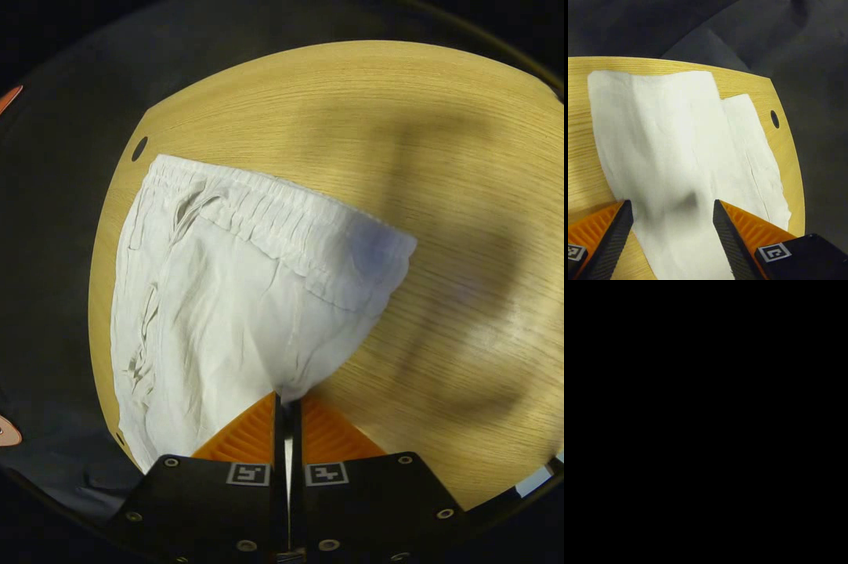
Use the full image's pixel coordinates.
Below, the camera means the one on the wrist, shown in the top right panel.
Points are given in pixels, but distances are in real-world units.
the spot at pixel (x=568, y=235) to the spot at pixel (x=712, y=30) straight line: 63.7 cm.
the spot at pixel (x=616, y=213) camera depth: 10.2 cm.
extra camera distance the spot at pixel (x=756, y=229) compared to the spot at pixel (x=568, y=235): 3.7 cm.
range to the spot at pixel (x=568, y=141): 10.7 cm.
